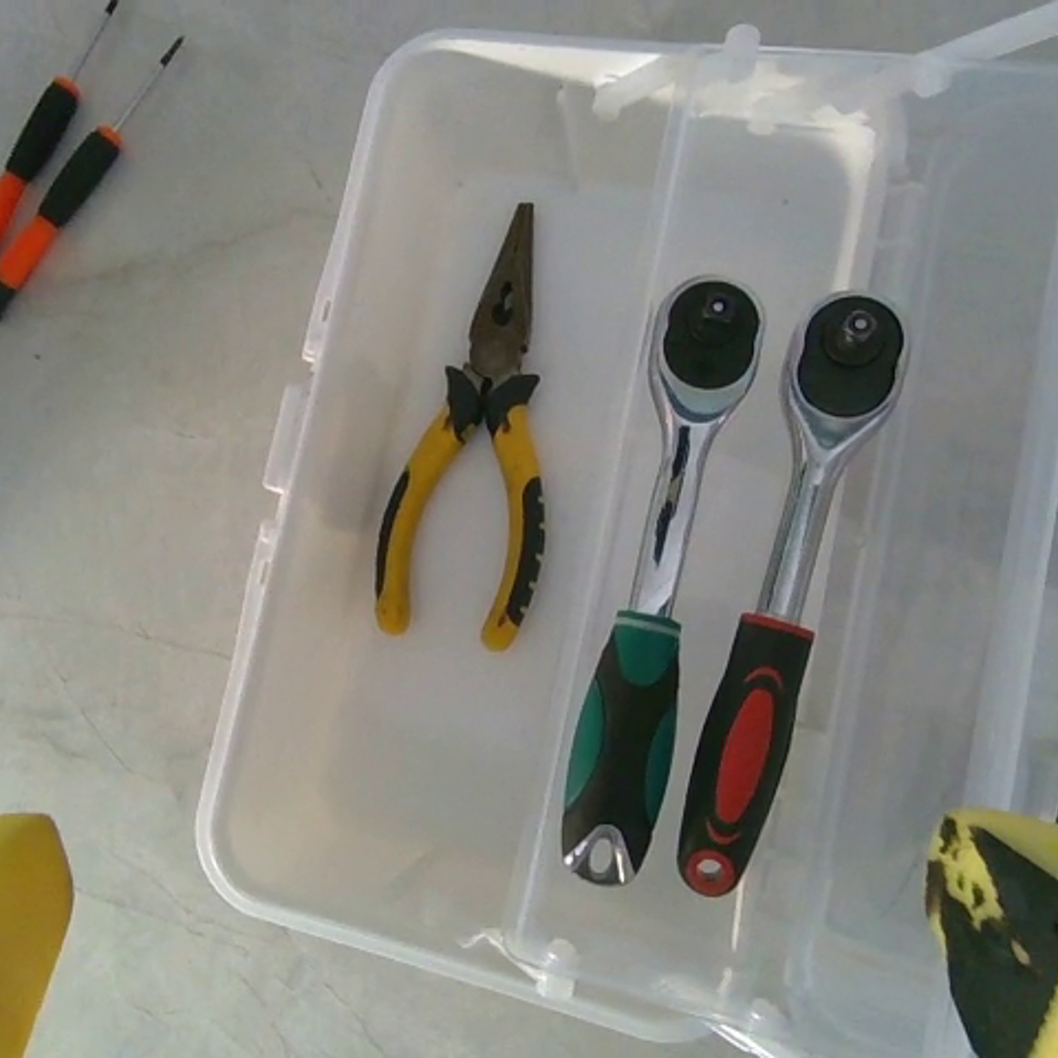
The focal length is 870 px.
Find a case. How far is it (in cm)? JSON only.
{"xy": [382, 750], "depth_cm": 30.7}
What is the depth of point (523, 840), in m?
0.293
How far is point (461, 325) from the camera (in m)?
0.320
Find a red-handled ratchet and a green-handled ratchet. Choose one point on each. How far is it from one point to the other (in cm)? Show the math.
Red-handled ratchet: pixel (757, 684), depth ≈ 20.1 cm
Green-handled ratchet: pixel (635, 662), depth ≈ 20.9 cm
Offset across the image ≈ 2.7 cm
Depth offset = 20.9 - 20.1 = 0.8 cm
Total distance = √(offset across the image² + depth offset²) = √(2.7² + 0.8²) = 2.8 cm
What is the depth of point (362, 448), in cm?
30.5
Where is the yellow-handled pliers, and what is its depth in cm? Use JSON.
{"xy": [450, 448], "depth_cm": 30.6}
